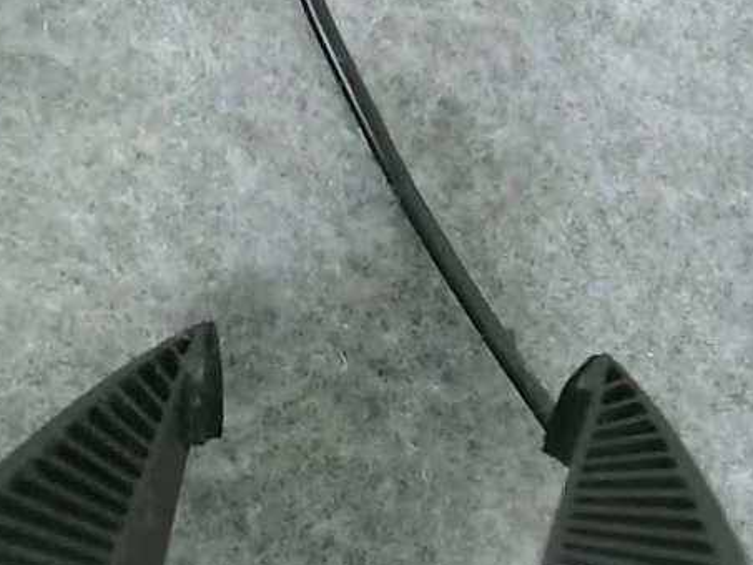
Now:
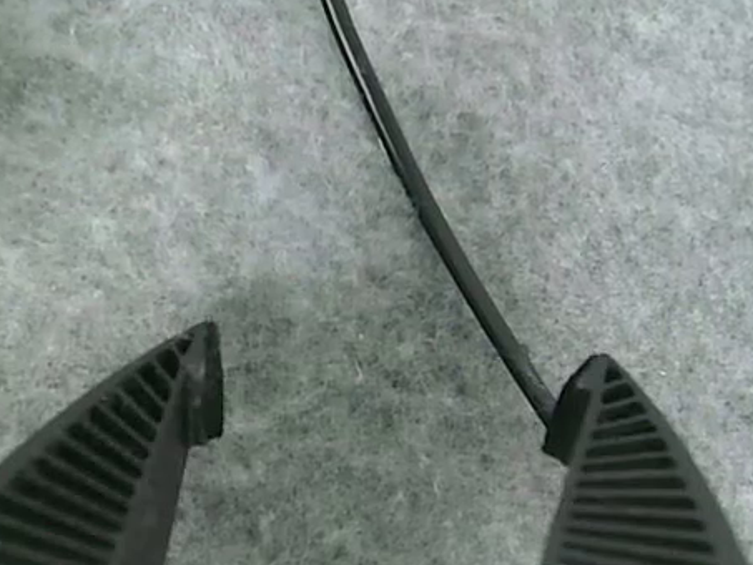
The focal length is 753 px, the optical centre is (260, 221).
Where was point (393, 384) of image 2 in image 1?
[378, 373]
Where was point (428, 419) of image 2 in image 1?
[414, 407]
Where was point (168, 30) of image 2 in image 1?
[143, 23]
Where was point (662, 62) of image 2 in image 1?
[644, 42]
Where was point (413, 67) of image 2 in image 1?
[391, 54]
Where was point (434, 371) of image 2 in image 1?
[420, 358]
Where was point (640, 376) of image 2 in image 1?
[628, 360]
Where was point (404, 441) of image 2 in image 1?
[391, 429]
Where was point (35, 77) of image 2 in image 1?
[10, 73]
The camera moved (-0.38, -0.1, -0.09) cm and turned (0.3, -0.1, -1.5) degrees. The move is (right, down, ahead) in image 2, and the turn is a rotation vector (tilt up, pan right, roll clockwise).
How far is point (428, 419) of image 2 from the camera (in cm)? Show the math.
Match in image 1: (414, 407)
Lens distortion: small
Without the rotation = (414, 407) rotated by (-0.3, 0.1, 1.5) degrees = (411, 415)
Disparity in x = 411 - 428 = -17 px
Pixels from centre = 411 - 260 = 151 px
Depth = (focal length * move right - pixels from centre * move ahead) / disparity = (753 * (-0.38) - 151 * (-0.09)) / (-17) = (-286.14 - (-13.59)) / (-17) = -272.55 / (-17) = 16.0 cm
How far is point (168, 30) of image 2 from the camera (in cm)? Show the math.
Match in image 1: (143, 23)
Lens distortion: small
Without the rotation = (143, 23) rotated by (-0.3, 0.1, 1.5) degrees = (150, 24)
Disparity in x = 150 - 168 = -18 px
Pixels from centre = 150 - 260 = -110 px
Depth = (focal length * move right - pixels from centre * move ahead) / disparity = (753 * (-0.38) - (-110) * (-0.09)) / (-18) = (-286.14 - 9.9) / (-18) = -296.04 / (-18) = 16.4 cm
